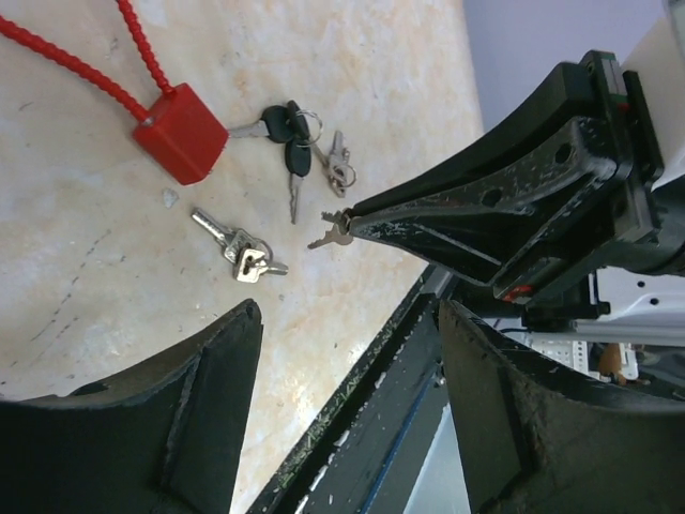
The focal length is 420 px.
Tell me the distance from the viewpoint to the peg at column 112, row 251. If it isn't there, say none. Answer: none
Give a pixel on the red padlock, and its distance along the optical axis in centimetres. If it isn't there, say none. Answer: column 182, row 134, 17.7 cm
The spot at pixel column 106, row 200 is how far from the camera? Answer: 16.8 cm.
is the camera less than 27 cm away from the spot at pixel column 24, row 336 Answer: Yes.
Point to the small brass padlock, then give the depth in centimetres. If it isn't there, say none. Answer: none
